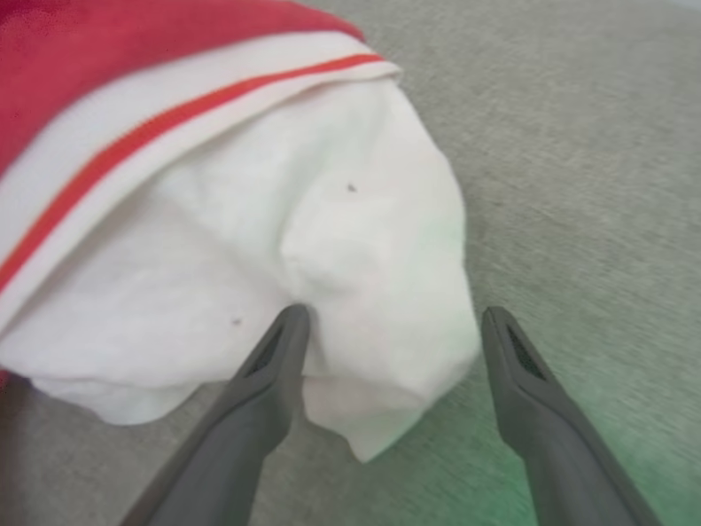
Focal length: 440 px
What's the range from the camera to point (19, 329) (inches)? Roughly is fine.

3 inches.

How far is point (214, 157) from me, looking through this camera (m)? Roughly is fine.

0.09 metres.

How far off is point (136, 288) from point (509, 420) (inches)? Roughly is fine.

3 inches.

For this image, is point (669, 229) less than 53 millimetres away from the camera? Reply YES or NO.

NO.

